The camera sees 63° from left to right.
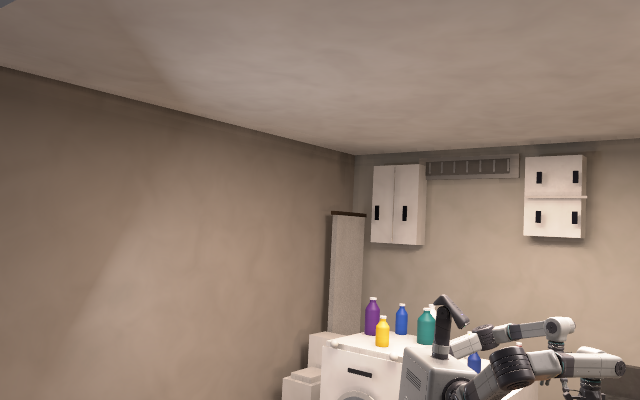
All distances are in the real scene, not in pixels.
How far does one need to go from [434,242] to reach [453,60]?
9.556 ft

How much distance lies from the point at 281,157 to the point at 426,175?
1.491 metres

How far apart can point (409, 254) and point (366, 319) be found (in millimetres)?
1314

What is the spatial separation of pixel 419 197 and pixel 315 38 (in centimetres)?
308.1

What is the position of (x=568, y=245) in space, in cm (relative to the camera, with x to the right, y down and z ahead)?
(211.7, 38.8, 441.3)

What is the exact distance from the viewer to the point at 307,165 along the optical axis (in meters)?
5.181

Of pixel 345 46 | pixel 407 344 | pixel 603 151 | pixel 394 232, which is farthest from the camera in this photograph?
pixel 394 232

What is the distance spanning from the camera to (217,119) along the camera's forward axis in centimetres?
422.0

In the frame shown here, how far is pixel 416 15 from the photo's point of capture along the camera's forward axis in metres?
2.022

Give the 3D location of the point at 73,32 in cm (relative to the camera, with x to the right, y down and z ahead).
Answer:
(-113.8, -77.3, 239.1)

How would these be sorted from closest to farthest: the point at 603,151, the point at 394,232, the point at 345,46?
the point at 345,46, the point at 603,151, the point at 394,232

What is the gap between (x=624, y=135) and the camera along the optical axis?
407.5 cm

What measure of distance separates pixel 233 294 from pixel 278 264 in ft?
1.959

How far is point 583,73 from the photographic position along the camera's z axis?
2622 millimetres

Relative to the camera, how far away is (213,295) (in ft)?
13.897

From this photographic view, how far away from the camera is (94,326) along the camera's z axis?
343.8cm

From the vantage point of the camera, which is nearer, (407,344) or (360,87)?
(360,87)

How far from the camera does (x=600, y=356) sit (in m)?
1.539

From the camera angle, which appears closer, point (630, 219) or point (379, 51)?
point (379, 51)

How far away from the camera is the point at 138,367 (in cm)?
369.7

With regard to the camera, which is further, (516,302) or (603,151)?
(516,302)

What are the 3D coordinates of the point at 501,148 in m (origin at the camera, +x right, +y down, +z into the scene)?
(1.691, -0.480, 4.827)

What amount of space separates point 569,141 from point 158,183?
340.1 cm
